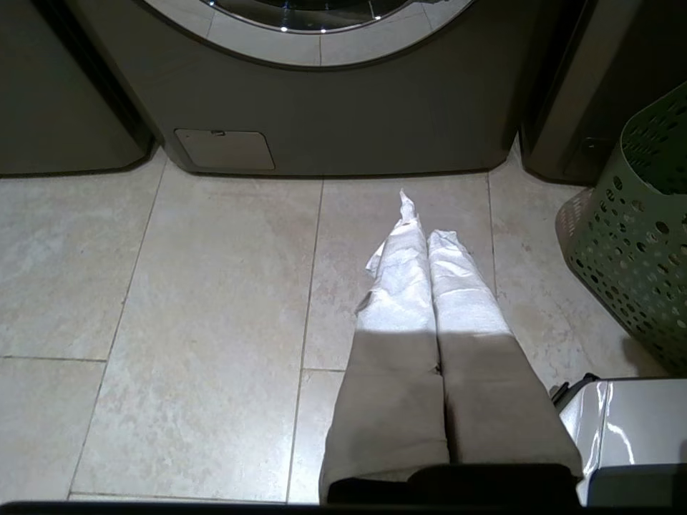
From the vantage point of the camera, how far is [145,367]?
0.81 meters

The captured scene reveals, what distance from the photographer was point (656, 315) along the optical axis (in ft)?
2.20

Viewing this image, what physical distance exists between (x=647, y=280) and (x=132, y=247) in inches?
34.33

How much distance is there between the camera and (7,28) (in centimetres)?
67.8

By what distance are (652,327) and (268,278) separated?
25.50 inches

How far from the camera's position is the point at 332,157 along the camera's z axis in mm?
873

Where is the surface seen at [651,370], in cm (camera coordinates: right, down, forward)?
(51.6, 18.9, 73.7)

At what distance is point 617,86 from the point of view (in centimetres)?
66.9

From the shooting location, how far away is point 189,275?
874 millimetres

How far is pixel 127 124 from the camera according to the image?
0.90 m

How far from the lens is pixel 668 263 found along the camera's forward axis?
58.2cm

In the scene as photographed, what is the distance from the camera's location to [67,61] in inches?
28.96

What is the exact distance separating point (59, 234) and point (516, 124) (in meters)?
0.87

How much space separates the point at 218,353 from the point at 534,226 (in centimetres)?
61.9

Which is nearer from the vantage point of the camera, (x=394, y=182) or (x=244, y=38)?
(x=244, y=38)

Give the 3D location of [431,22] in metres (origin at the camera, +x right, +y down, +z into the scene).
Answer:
(0.116, -0.305, 0.604)

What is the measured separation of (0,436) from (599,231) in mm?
988

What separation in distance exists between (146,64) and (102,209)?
0.35m

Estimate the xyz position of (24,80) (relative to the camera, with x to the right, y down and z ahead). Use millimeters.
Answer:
(-484, -270, 759)

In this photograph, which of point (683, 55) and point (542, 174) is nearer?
point (683, 55)
